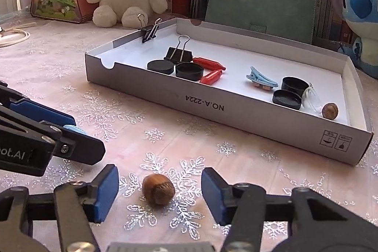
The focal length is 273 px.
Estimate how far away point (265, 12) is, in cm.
46.7
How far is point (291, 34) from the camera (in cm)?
44.8
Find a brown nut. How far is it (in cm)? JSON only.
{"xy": [158, 189], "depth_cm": 15.9}
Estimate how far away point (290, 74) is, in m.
0.340
